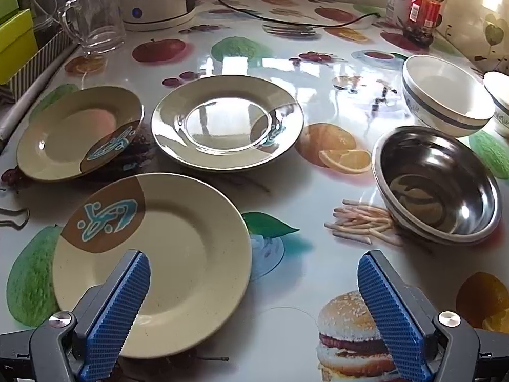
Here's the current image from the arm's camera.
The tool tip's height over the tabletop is 86mm.
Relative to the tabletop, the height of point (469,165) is 32mm.
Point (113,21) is 45mm above the tabletop.
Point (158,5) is 46mm above the tabletop.
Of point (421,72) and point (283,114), point (283,114) is lower.
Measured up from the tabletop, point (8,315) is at 0mm.
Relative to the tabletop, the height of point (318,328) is 0mm.
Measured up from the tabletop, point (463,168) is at 27mm.
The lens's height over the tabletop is 206mm.
